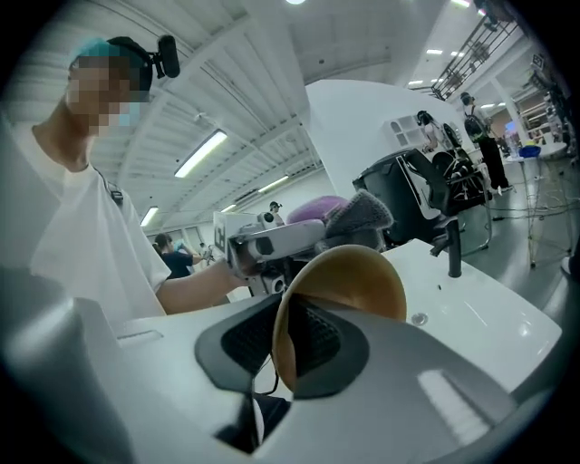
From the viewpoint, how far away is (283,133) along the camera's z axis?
7.629 ft

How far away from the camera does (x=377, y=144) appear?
211.8 cm

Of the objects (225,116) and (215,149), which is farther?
(215,149)

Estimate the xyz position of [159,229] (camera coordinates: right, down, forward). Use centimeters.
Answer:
(-460.8, 8.8, 391.6)

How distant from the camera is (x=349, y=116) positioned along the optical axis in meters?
2.17

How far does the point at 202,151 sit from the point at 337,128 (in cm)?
248.1

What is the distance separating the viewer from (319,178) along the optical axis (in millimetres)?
4608

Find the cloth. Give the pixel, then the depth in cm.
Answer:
[318, 207], 13.4 cm

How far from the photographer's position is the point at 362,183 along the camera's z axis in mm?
1781

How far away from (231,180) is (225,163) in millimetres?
1019

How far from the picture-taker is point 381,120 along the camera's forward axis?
1.98 metres

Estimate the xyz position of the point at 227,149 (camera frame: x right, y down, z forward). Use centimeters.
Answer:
(-117.2, -155.4, 242.4)

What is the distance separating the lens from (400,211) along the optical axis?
1.20 meters

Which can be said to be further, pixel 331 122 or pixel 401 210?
pixel 331 122

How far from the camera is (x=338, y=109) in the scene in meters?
2.21

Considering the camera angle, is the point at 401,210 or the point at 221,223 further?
the point at 401,210

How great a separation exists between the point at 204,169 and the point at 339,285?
11.307 feet

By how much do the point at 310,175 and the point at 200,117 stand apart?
4.02 m

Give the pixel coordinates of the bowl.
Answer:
[351, 283]
